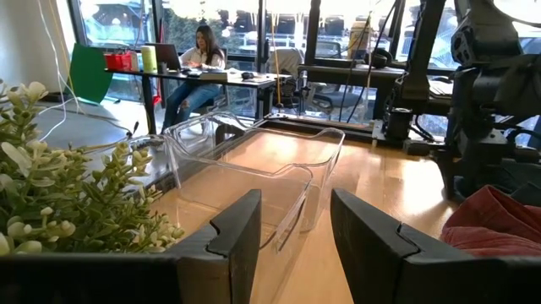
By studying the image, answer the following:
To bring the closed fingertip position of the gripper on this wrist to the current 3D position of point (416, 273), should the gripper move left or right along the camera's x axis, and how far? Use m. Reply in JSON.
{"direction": "right", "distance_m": 0.018}

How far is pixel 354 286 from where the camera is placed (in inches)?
3.30

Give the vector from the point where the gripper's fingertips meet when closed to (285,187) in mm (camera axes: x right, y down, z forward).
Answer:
(5, 22, 231)

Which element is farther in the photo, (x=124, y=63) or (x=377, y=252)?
(x=124, y=63)

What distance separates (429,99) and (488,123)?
28.0 cm

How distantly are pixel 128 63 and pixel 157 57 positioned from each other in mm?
252

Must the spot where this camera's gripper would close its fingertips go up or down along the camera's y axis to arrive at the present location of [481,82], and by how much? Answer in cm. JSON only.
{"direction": "up", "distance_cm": 12.4}

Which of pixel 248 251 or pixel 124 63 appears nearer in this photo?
pixel 248 251

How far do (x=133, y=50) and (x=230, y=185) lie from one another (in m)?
2.440

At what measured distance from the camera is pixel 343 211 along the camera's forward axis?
90mm

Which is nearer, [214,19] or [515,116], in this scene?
[515,116]

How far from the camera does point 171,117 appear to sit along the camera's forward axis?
2.886 metres

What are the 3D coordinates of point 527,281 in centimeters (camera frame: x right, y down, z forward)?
(3.3, 1.6, 3.5)

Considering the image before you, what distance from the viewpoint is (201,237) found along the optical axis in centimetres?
6.6

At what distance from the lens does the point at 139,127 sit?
3.196 metres

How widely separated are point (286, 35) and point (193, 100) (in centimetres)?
151.1

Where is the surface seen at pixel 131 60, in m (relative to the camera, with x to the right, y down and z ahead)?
(-1.206, -0.806, 2.316)

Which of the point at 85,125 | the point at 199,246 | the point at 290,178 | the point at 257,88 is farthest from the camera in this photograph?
the point at 85,125

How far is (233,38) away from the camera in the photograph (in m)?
3.531

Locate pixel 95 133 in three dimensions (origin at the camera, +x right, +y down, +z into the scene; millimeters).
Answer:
(-2035, -250, 3121)

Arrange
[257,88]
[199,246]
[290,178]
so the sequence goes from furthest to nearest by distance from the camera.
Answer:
[257,88]
[290,178]
[199,246]

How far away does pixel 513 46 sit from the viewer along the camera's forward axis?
40.1 cm

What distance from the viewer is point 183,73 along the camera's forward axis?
2.279 meters

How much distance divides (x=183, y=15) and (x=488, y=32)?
382.7 centimetres

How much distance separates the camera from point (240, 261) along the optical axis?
6.7cm

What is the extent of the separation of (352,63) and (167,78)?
1506mm

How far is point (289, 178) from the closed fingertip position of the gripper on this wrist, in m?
0.220
